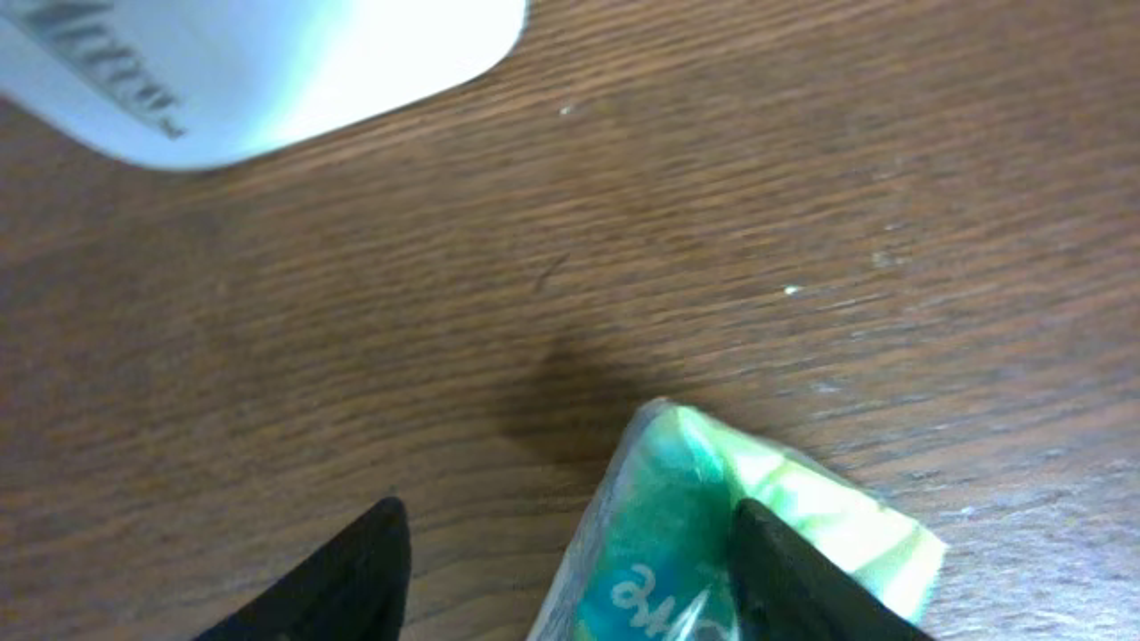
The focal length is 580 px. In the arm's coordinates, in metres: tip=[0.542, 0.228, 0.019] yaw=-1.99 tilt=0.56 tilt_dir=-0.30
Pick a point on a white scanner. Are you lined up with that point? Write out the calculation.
White scanner: at (234, 72)
Spot straight below the gripper: (573, 501)
Gap right in the image ≈ -0.060 m
Gap up in the image ≈ 0.081 m
Image right, in the arm's axes = (cos(yaw), sin(yaw)) = (cos(-1.99), sin(-1.99)) = (-0.407, -0.913)
Image up, in the arm's axes = (-sin(yaw), cos(yaw)) = (0.913, -0.407)
Move = gap right × image right + gap up × image up = -0.060 × (-0.407, -0.913) + 0.081 × (0.913, -0.407) = (0.098, 0.022) m
New position = tip + move = (0.542, 0.228) + (0.098, 0.022) = (0.640, 0.250) m
Length of the move = √(0.098² + 0.022²) = 0.100 m
Lined up (within 0.02 m)? 0.100 ≥ 0.02, so no
